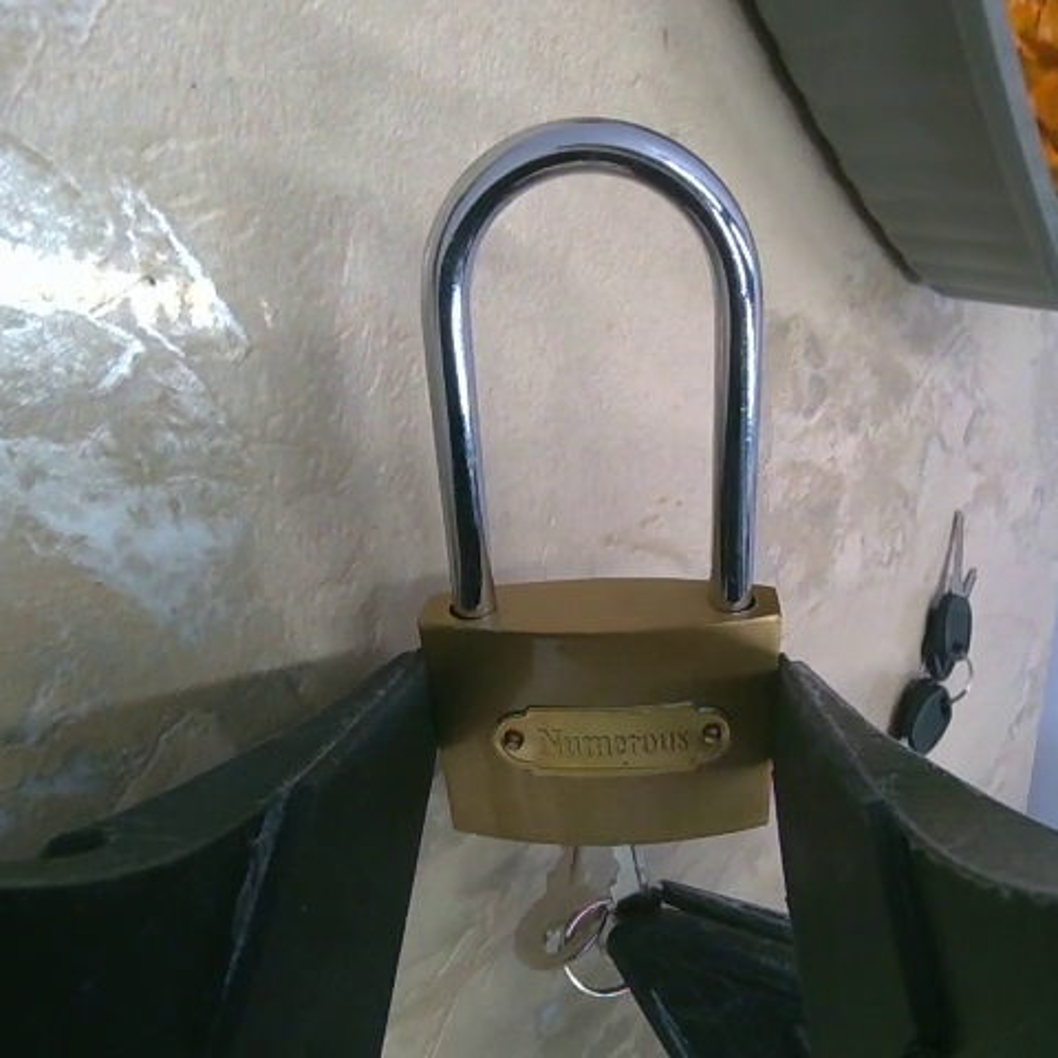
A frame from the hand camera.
Q: Depth estimate for the brass padlock, please. In millimeters, please.
A: 138 mm.
Q: What's the grasp width for the brass padlock? In millimeters, please.
A: 45 mm.
Q: What's the camera's distance to the key? In millimeters, please.
A: 199 mm.
